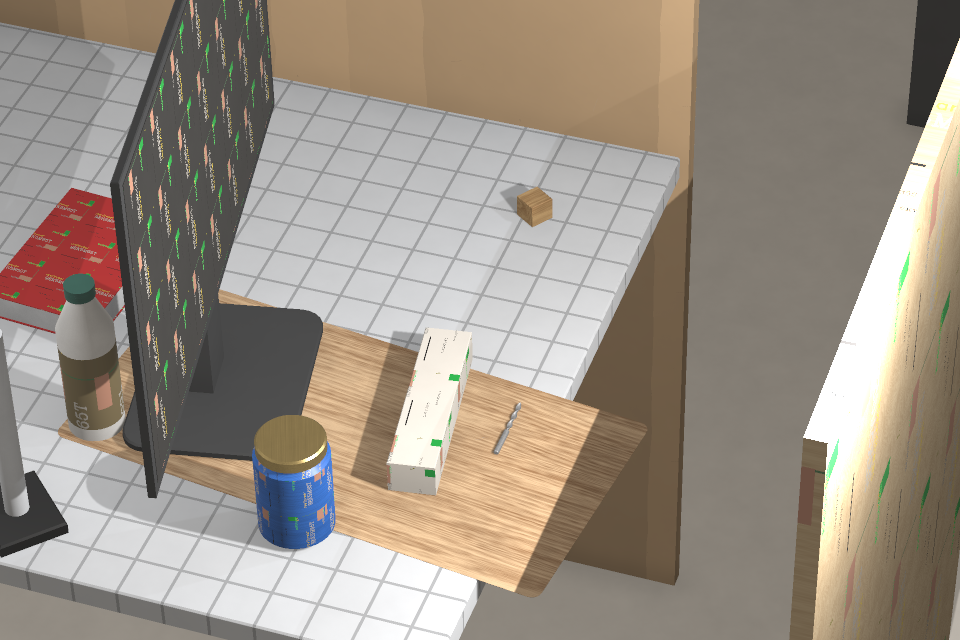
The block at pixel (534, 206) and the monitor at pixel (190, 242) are 0.52 m apart.
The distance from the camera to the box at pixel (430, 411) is 3.05 m.
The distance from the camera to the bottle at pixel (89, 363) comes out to 3.01 m.
